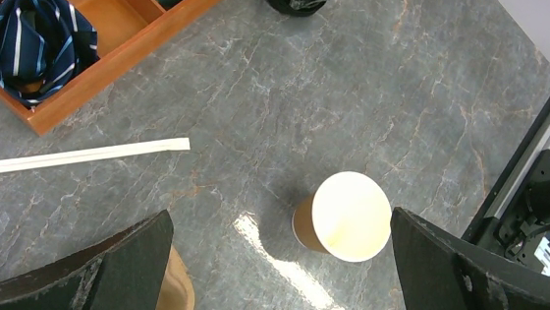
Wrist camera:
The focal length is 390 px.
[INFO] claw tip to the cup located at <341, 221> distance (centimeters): 23.9
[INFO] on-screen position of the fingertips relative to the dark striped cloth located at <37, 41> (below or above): below
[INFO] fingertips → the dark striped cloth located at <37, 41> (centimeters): 31.2
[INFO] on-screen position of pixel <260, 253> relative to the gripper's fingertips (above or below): below
